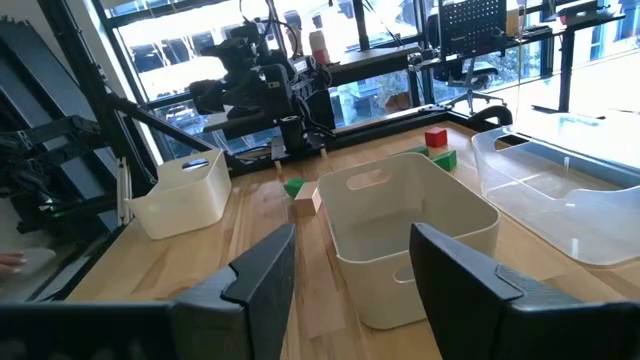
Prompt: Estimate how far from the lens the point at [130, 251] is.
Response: About 0.520 meters.

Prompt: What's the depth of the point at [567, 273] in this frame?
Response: I'd estimate 0.293 meters.

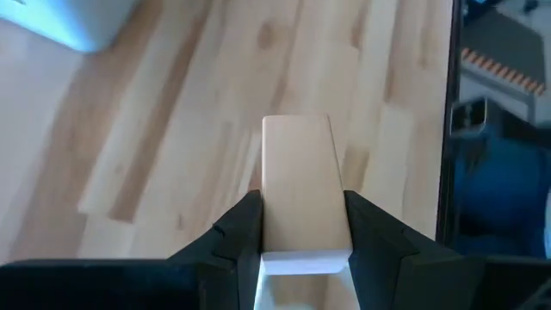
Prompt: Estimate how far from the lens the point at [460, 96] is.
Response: About 0.375 meters.

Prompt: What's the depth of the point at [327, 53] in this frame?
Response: I'd estimate 0.328 meters.

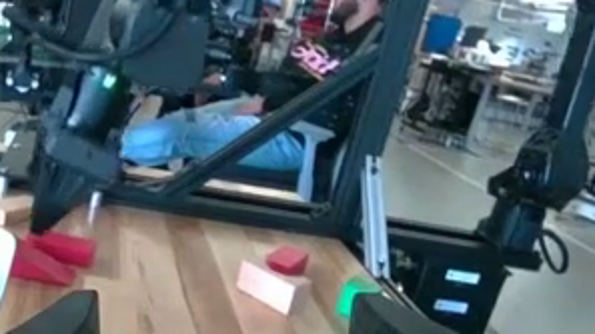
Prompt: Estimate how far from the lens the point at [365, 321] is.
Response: About 0.104 meters.

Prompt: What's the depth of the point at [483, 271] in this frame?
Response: I'd estimate 0.905 meters.

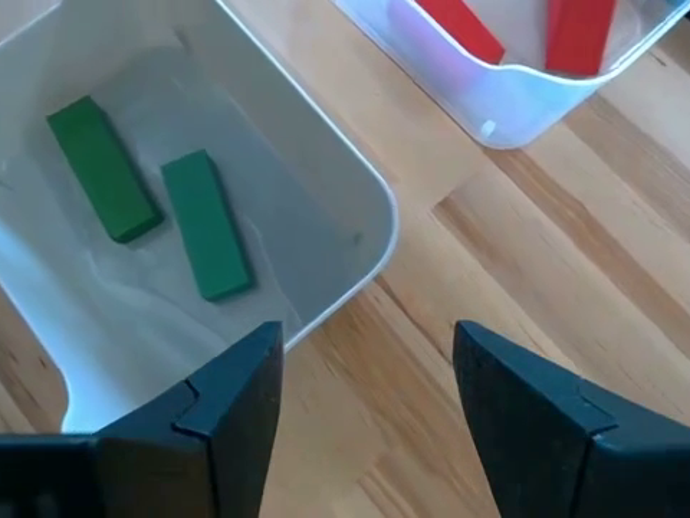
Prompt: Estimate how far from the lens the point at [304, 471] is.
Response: About 0.228 meters.

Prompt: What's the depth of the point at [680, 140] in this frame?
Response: I'd estimate 0.254 meters.

